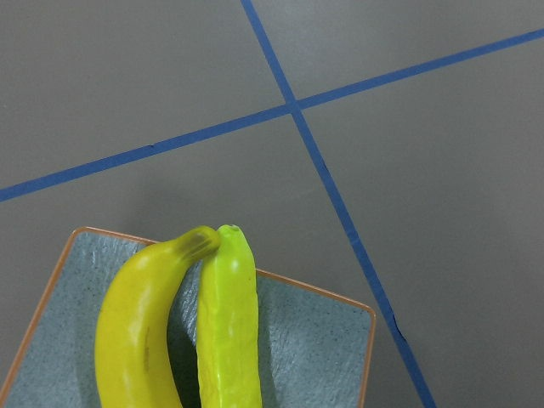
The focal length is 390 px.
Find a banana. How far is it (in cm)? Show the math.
Location: (227, 308)
Edge pixels: (196, 318), (257, 316)
Size in the image = sqrt((257 - 196)^2 + (318 - 316)^2) = 61 px
Physical size ≈ 3.8 cm
Distance from the camera = focal length * physical size / size in the image = 390 * 3.8 / 61 = 24.3 cm
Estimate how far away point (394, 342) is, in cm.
33.1
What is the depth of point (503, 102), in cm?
41.3
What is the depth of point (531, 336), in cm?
35.1
